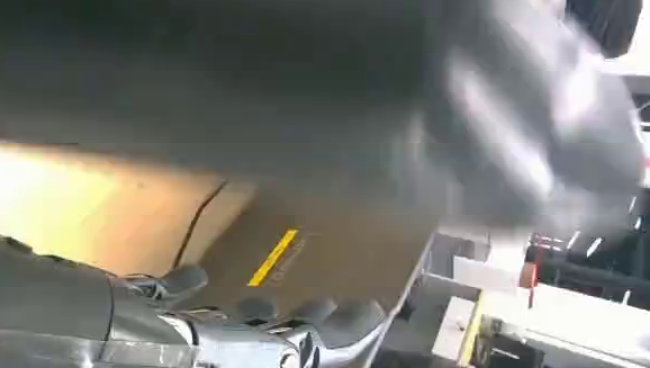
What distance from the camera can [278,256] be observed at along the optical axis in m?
0.440

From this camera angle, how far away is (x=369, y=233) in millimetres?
396

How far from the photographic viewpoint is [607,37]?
85.7 centimetres

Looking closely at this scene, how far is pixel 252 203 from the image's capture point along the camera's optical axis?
1.791ft

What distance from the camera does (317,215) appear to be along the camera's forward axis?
1.502ft

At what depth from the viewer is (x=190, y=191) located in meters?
0.467

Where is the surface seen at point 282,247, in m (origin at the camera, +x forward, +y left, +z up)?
(0.446, 0.040, -0.058)

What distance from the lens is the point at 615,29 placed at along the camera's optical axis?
85.2 cm

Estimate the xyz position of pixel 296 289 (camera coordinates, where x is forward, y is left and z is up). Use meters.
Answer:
(0.391, 0.024, -0.085)

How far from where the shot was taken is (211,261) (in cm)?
49.4

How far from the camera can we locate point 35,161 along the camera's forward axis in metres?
0.318
